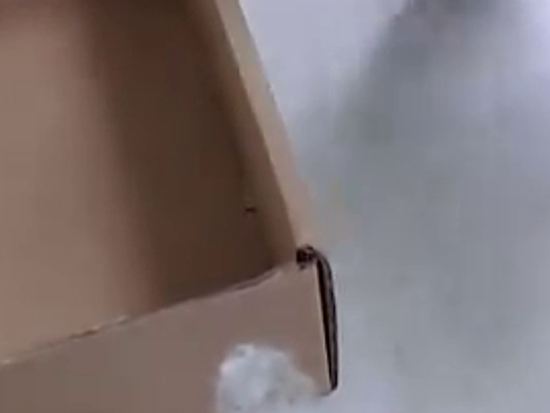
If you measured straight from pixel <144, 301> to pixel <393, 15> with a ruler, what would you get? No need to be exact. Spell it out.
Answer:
Eleven centimetres.
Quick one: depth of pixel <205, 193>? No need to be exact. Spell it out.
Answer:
Twenty-five centimetres.
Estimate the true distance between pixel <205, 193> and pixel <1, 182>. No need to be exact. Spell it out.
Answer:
Six centimetres.
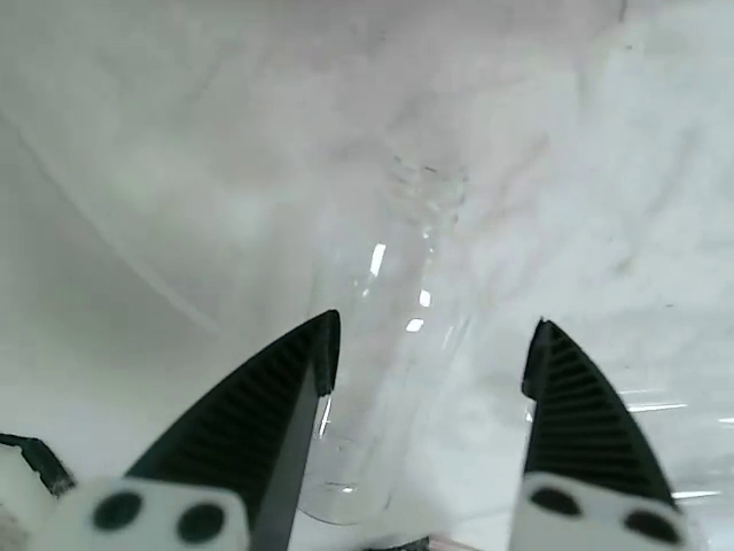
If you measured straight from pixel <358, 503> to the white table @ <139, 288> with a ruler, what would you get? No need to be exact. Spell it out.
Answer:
Twelve centimetres.
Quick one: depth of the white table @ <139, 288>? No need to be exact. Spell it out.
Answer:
Sixteen centimetres.
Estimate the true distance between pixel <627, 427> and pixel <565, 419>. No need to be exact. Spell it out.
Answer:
One centimetre.
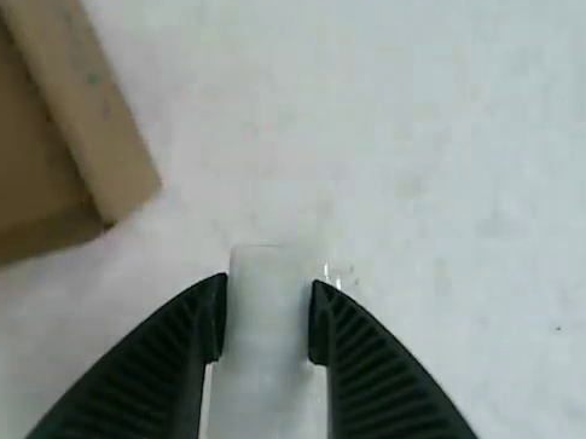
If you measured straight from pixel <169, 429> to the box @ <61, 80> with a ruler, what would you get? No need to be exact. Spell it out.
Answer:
Twelve centimetres.
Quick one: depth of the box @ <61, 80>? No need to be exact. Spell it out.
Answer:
Sixteen centimetres.
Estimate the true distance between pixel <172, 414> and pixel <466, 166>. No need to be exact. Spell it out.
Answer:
Sixteen centimetres.
